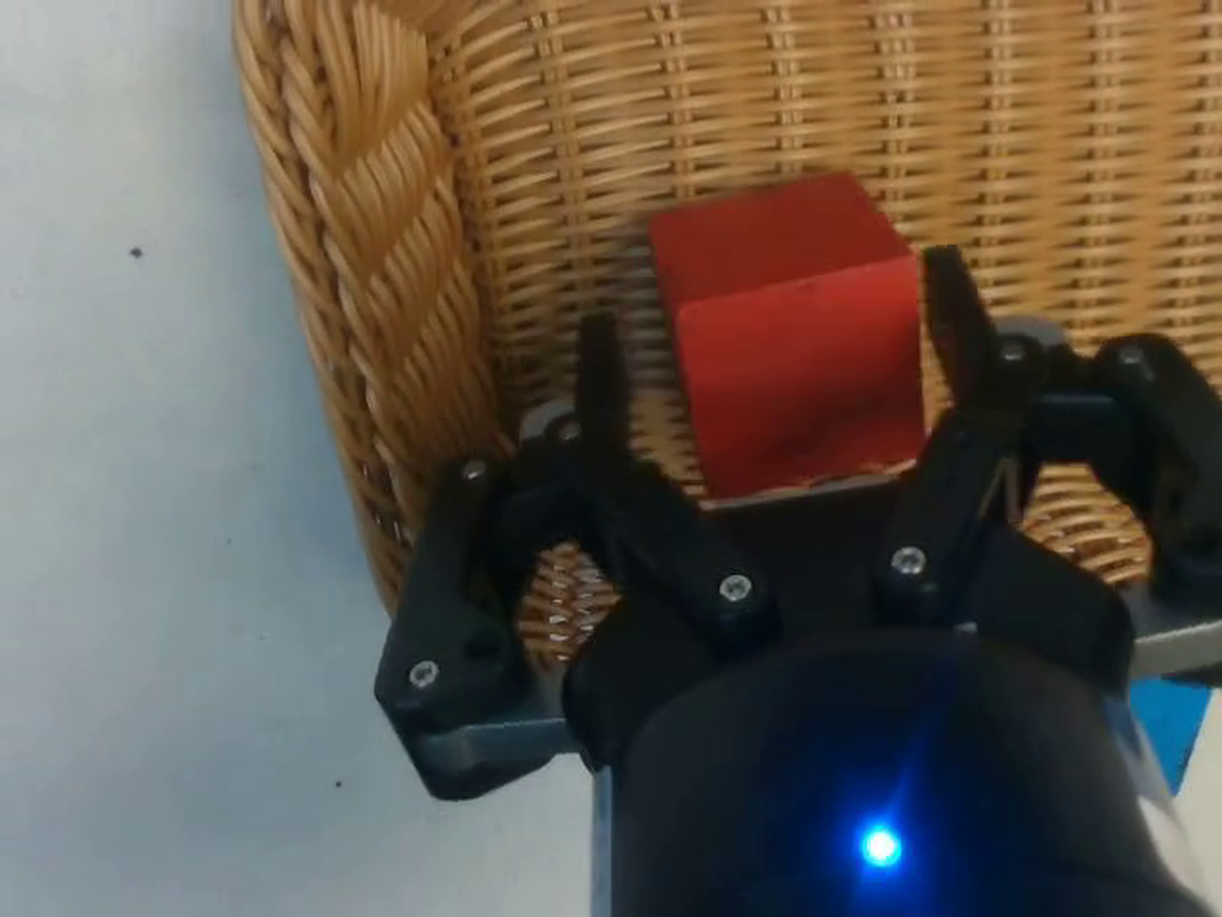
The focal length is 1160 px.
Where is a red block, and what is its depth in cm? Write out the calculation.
Pixel: (791, 281)
Opposite edges: (680, 359), (919, 306)
Span in the image = sqrt((919 - 680)**2 + (359 - 306)**2) = 245 px
Physical span ~ 4.7 cm
Depth = focal length * physical span / span in the image = 1160 * 4.7 / 245 = 22.3 cm
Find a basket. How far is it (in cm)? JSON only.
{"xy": [472, 161], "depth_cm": 26.6}
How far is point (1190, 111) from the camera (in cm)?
27.3
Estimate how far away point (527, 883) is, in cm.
41.3
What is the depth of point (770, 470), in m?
0.25
